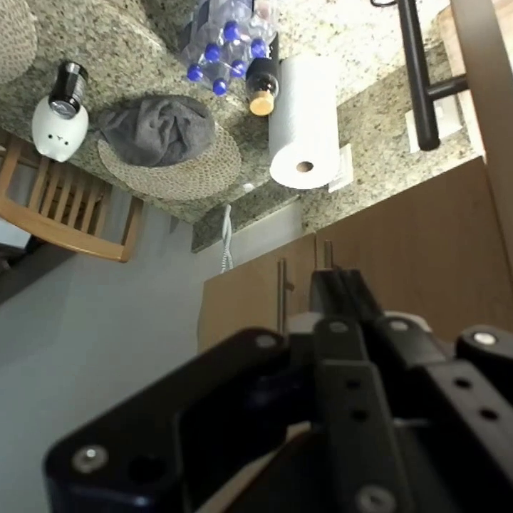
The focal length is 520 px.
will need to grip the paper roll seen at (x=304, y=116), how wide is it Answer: About 14.9 cm.
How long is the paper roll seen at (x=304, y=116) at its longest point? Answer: About 30.8 cm.
